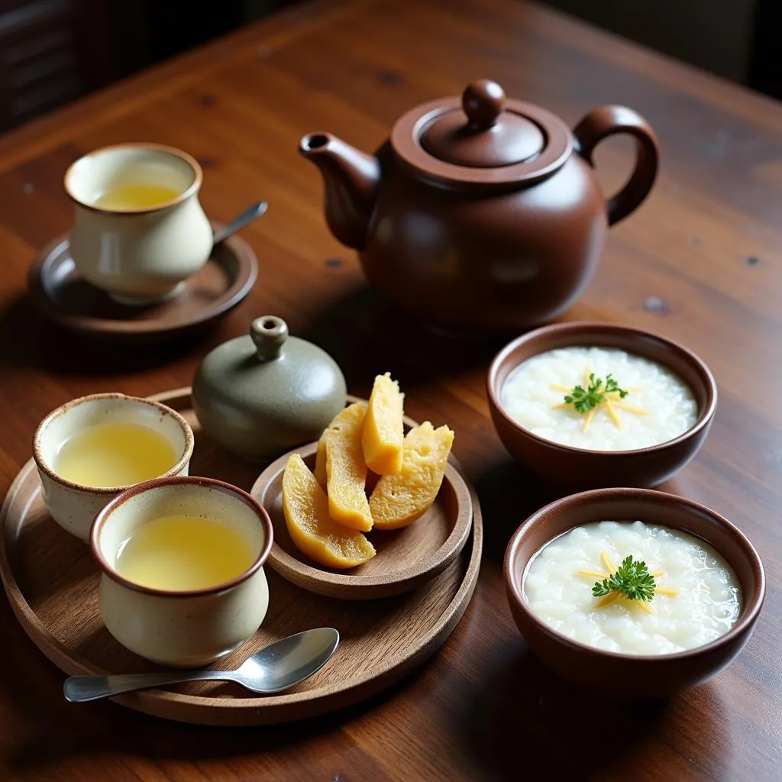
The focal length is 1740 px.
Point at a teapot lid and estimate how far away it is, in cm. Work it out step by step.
Position in the image: (482, 138)
Endpoints: (391, 135), (573, 143)
Size in the image = sqrt((573 - 391)^2 + (143 - 135)^2) = 182 px
True size ≈ 9.9 cm
Distance from the camera = focal length * true size / size in the image = 1740 * 9.9 / 182 = 94.6 cm
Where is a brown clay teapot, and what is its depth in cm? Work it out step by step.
Position in the image: (481, 208)
Endpoints: (327, 218), (647, 192)
Size in the image = sqrt((647 - 327)^2 + (218 - 192)^2) = 321 px
True size ≈ 17.5 cm
Distance from the camera = focal length * true size / size in the image = 1740 * 17.5 / 321 = 94.9 cm
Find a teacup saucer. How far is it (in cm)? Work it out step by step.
Position in the image: (137, 318)
Endpoints: (32, 299), (251, 289)
Size in the image = sqrt((251 - 32)^2 + (299 - 289)^2) = 219 px
True size ≈ 12.8 cm
Distance from the camera = focal length * true size / size in the image = 1740 * 12.8 / 219 = 101.7 cm
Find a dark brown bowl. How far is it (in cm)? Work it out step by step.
Position in the image: (619, 664)
Endpoints: (504, 571), (757, 613)
Size in the image = sqrt((757 - 504)^2 + (613 - 571)^2) = 256 px
True size ≈ 11.3 cm
Distance from the camera = focal length * true size / size in the image = 1740 * 11.3 / 256 = 76.8 cm
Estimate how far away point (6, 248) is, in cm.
106.7
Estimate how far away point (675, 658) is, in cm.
73.6
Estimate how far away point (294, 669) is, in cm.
78.6
